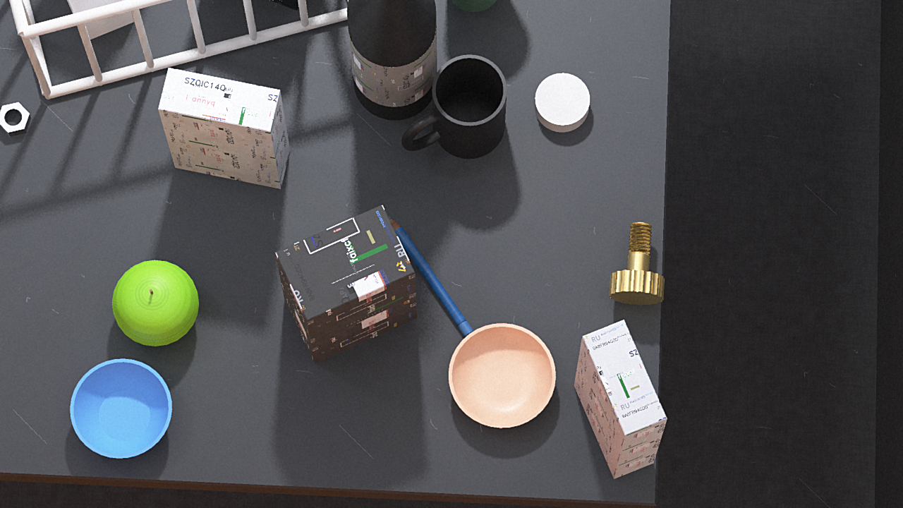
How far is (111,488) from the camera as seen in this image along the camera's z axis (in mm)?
3707

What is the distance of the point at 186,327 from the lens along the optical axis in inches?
108.43

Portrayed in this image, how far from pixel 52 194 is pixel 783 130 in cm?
125.5

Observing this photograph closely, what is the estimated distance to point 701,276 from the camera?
3.775 metres

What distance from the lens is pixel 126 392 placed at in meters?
2.778

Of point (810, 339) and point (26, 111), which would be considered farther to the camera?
point (810, 339)

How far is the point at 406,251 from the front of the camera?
2.811 metres

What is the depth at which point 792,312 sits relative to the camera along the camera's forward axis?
3764 mm

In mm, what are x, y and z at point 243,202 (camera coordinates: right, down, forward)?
(-186, -46, 2828)

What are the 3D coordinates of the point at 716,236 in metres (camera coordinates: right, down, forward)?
(0.318, -0.022, 3.789)

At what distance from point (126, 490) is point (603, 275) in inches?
42.01

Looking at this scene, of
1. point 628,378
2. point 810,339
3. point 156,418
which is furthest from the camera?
point 810,339

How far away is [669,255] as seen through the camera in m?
3.782

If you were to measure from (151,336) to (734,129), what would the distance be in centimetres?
125.8

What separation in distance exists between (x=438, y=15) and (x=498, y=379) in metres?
0.345

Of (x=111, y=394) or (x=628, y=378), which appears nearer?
(x=628, y=378)

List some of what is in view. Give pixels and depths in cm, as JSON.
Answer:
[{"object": "box", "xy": [619, 399], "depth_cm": 259.2}, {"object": "mug", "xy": [463, 109], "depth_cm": 284.7}]

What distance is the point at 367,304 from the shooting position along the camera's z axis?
2676mm
